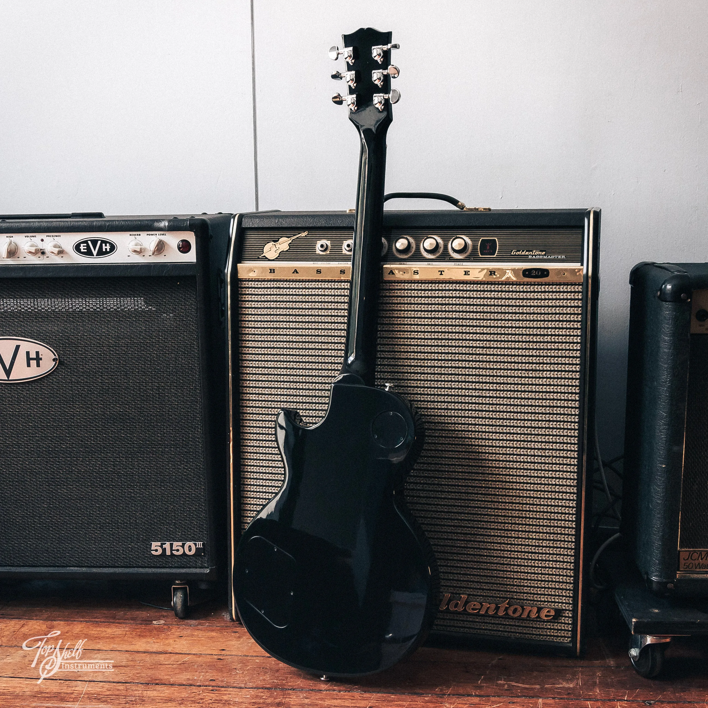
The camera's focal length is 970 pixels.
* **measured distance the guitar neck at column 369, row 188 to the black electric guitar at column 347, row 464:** 0.4 meters
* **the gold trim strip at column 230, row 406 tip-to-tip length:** 0.7 meters
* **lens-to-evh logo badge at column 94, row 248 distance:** 1.6 meters
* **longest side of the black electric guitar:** 1.0 meters
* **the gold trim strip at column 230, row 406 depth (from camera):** 1.6 meters
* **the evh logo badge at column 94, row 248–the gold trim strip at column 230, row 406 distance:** 0.3 meters
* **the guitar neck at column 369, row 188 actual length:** 0.6 meters
